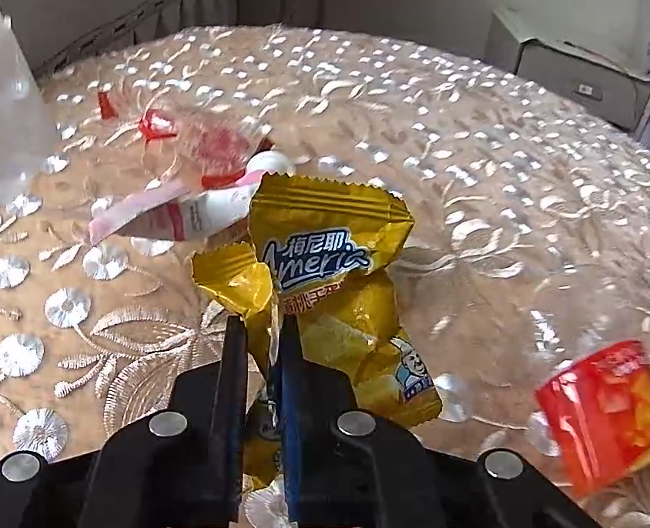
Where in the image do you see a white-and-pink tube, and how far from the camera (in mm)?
[185, 205], 239 mm

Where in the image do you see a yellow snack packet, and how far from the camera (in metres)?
(325,283), 0.134 metres

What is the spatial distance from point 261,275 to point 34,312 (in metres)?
0.151

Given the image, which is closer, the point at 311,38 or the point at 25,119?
the point at 25,119

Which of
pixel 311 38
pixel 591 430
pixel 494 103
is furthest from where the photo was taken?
pixel 311 38

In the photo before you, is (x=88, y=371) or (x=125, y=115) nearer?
(x=88, y=371)

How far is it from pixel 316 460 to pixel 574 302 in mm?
240

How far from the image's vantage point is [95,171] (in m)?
0.280

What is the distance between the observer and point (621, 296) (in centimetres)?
26.9

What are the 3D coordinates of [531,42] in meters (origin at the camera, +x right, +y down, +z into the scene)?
(0.564, -0.559, 1.065)

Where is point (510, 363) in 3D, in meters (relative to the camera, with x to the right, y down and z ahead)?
(0.095, 0.051, 0.224)

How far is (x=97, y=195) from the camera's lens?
0.266 metres

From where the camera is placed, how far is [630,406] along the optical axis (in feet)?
0.529

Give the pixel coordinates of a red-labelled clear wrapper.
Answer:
(611, 413)

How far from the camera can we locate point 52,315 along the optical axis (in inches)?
7.88

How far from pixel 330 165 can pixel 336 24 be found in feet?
4.273

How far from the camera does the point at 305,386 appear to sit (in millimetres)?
91

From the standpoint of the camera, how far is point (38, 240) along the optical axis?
23.2 cm

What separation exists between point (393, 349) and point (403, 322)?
0.327 feet

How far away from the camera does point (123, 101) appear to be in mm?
346
